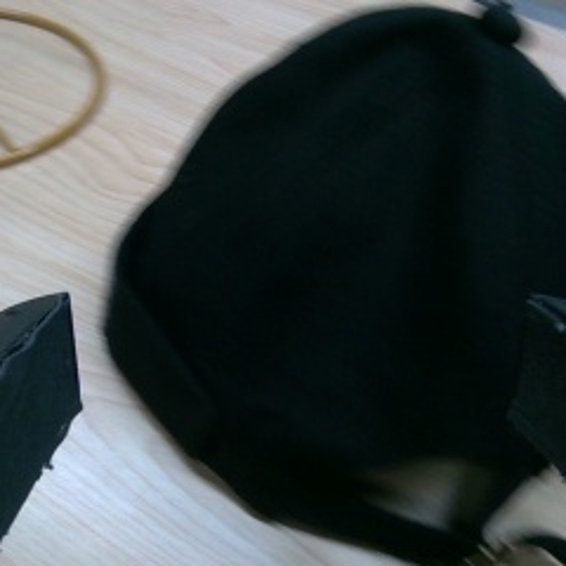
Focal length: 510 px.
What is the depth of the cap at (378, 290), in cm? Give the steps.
True size ≈ 14.4 cm
Endpoints: (217, 476), (554, 88)
Size in pixels = √((554 − 217)² + (476 − 88)²) = 514 px
Distance from the camera = focal length × true size ÷ size in pixels = 510 × 14.4 ÷ 514 = 14.3 cm
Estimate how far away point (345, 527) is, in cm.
15.4
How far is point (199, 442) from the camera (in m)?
0.16
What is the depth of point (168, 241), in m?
0.16
